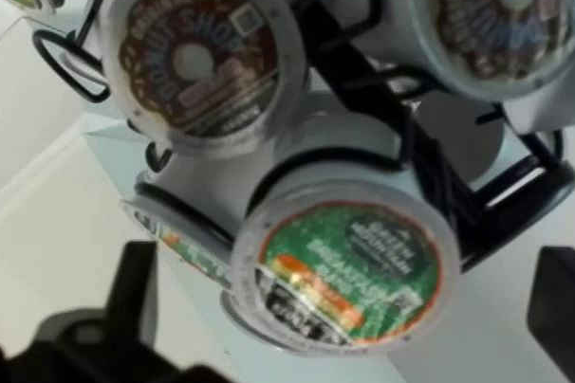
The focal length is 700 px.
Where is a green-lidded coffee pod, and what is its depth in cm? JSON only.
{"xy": [351, 276], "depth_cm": 15.2}
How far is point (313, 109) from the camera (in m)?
0.18
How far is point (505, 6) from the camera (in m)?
0.14
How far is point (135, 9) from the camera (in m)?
0.16
